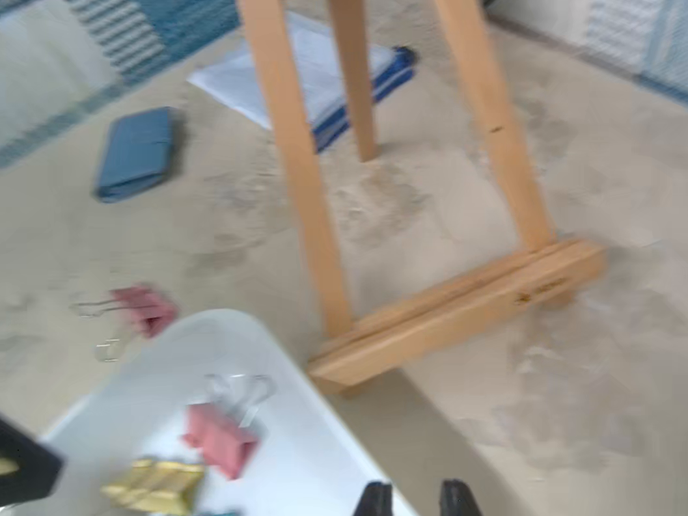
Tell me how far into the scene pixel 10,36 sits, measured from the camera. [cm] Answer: Around 58.2 cm
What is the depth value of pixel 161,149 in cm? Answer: Around 49.8 cm
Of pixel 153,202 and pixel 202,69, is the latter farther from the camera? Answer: Yep
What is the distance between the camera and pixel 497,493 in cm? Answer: Around 24.9 cm
